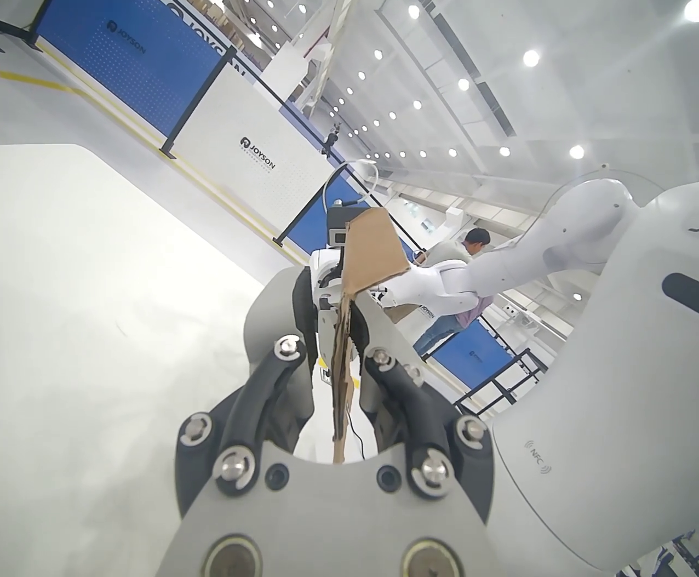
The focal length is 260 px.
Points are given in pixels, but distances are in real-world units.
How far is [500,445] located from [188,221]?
2.23 m

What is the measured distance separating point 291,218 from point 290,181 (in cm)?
40.4

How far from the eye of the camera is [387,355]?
0.09 metres

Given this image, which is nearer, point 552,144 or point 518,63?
point 518,63

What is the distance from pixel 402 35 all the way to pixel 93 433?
634.7 centimetres

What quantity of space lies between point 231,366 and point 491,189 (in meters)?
6.88

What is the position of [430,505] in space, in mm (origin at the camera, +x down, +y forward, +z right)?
(45, 52, 17)

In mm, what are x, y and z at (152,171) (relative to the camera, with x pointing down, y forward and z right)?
(-966, 2007, -1618)

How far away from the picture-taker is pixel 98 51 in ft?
6.59

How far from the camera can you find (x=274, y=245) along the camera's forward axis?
2976 mm

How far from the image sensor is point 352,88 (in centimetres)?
609.4

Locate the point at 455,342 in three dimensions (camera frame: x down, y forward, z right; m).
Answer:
(0.810, 3.972, 1.582)

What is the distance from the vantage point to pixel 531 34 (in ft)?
10.13

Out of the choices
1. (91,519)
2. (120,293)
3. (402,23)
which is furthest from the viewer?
(402,23)

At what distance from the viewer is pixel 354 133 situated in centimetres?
654.3

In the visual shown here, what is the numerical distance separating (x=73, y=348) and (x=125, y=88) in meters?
3.33

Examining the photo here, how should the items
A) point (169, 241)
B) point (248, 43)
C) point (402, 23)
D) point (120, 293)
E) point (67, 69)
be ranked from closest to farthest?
point (120, 293)
point (169, 241)
point (67, 69)
point (402, 23)
point (248, 43)

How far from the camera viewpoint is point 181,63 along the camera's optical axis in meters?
2.18

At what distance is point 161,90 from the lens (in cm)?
224.8

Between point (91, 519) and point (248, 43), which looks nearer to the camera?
point (91, 519)

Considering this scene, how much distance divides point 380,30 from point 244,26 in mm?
2681

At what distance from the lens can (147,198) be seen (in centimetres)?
50.0

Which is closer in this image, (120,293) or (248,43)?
(120,293)
